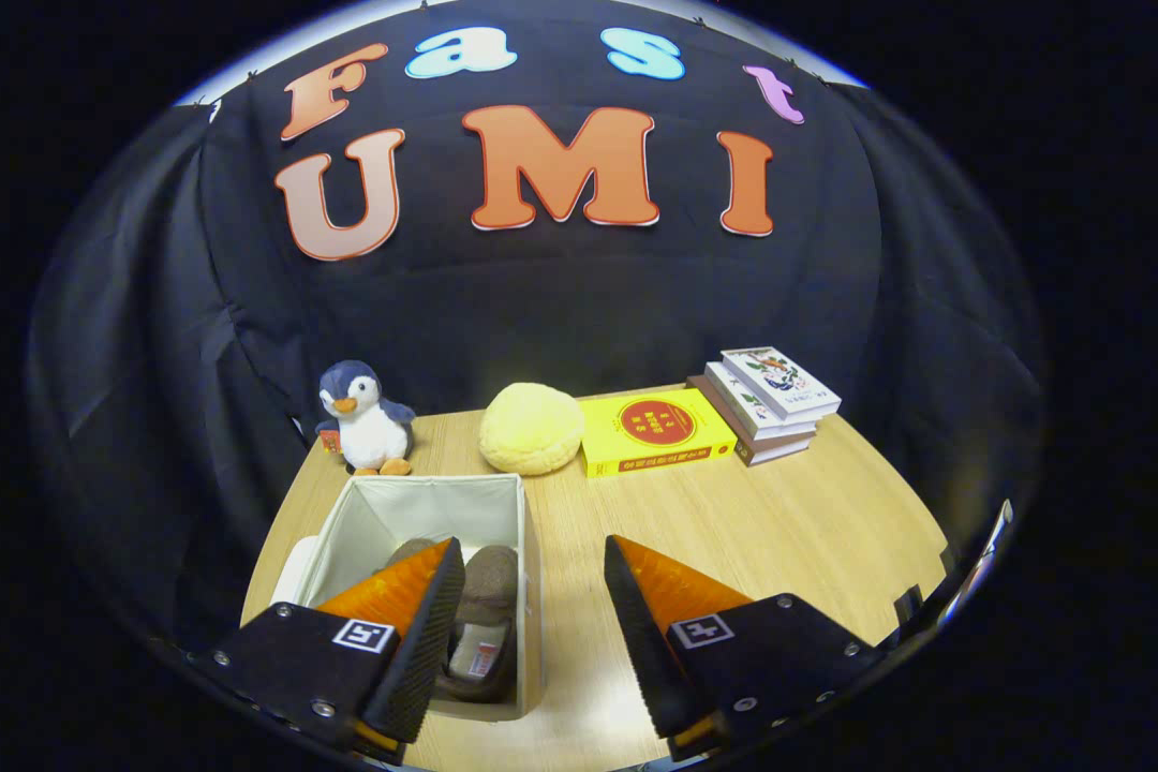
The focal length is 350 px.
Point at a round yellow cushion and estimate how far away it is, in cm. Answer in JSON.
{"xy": [531, 428], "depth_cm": 48.2}
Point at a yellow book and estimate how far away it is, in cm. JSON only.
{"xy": [653, 431], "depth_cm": 55.4}
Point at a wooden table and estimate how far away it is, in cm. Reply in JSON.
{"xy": [750, 536], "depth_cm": 38.5}
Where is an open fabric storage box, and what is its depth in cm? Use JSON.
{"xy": [503, 504], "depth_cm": 34.9}
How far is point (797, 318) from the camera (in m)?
0.720
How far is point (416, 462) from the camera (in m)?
0.583
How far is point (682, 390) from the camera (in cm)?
65.2
